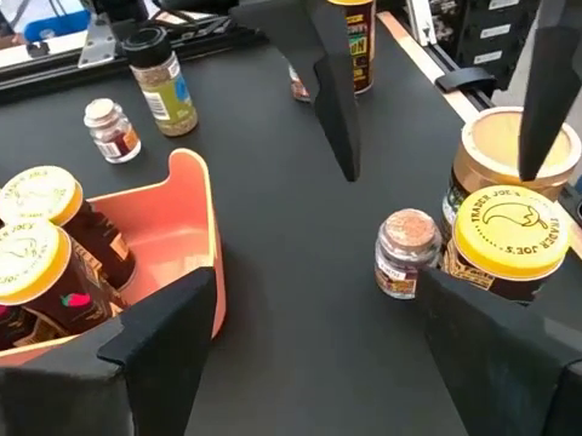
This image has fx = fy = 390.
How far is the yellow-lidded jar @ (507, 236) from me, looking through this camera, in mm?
182 mm.
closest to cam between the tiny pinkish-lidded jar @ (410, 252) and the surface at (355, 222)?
The tiny pinkish-lidded jar @ (410, 252).
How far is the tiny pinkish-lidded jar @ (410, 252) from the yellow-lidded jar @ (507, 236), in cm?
6.9 cm.
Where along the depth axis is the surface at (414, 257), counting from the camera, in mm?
247 mm.
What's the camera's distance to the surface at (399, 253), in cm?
24.9 cm.
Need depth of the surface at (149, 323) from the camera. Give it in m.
0.071 m.
